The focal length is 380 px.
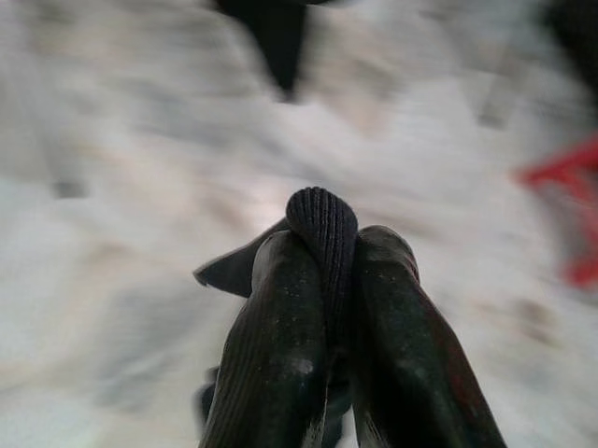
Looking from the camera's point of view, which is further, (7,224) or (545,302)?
(545,302)

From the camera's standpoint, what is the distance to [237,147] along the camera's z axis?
0.852 m

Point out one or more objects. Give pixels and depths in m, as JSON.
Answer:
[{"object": "cloth", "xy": [322, 219], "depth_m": 0.076}]

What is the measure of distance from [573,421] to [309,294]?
1.071m

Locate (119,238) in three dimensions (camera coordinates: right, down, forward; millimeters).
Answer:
(-375, 30, 759)

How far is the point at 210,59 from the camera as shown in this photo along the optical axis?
912mm

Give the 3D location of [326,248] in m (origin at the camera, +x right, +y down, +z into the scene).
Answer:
(0.004, 0.005, 0.073)

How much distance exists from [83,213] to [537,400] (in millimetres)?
1052

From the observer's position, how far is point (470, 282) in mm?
878

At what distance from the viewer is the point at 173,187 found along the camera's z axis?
796 millimetres

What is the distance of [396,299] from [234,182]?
788 mm

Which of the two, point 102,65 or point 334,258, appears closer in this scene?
point 334,258

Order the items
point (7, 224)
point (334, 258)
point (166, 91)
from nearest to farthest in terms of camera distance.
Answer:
point (334, 258) < point (7, 224) < point (166, 91)

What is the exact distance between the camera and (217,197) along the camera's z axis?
0.808m

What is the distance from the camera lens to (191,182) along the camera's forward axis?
2.645ft

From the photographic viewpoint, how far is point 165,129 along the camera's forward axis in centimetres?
82.8

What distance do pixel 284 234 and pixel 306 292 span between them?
0.072 feet

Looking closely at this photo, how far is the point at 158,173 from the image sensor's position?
0.798 metres
